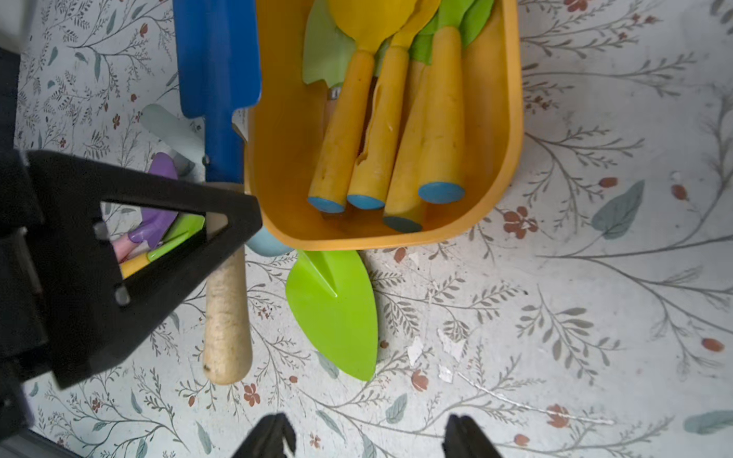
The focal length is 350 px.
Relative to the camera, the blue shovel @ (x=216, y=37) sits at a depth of 16.7 cm.
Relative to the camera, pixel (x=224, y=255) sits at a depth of 15.0 cm.
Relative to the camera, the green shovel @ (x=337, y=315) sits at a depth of 26.5 cm.
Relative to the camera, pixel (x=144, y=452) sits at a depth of 36.4 cm.
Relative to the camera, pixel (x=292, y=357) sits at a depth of 28.7 cm.
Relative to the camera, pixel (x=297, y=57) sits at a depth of 28.3 cm.
